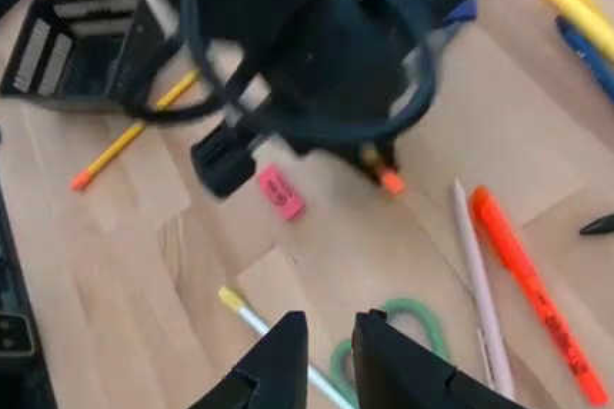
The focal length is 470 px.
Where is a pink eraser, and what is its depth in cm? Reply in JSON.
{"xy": [280, 192], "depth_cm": 35.0}
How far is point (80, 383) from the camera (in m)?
0.394
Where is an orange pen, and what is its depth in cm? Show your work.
Location: (486, 210)
Edges: (474, 190), (599, 405)
Apparent size = sqrt((599 - 474)^2 + (405 - 190)^2) = 249 px
Physical size ≈ 13.8 cm
Depth = focal length * physical size / apparent size = 470 * 13.8 / 249 = 26.0 cm
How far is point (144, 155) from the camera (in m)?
0.427
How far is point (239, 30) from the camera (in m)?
0.213
